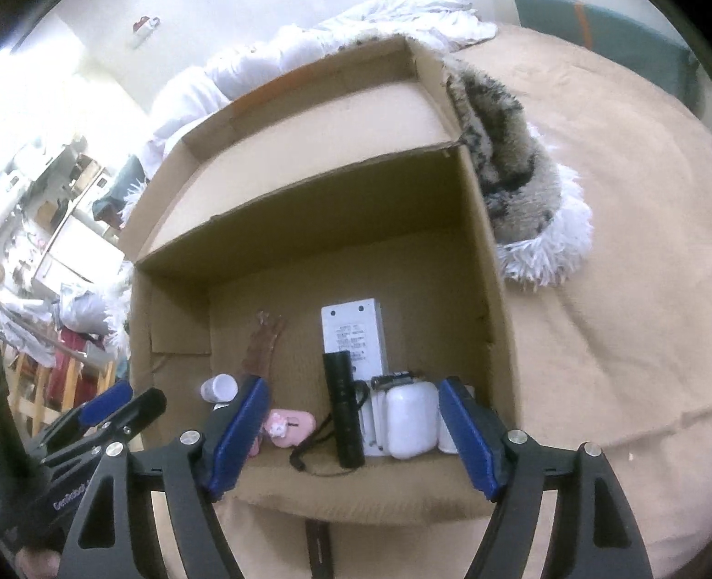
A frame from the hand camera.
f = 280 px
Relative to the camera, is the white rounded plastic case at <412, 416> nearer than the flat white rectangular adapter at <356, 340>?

Yes

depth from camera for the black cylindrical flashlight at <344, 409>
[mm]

The camera is 183mm from the black cylindrical flashlight at <344, 409>.

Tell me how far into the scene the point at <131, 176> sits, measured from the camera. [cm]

It's roughly 42.7cm from the lens.

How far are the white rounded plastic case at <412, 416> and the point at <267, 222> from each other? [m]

They're about 0.166m apart.

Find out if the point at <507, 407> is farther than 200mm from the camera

No

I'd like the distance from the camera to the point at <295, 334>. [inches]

It's 9.8in away.

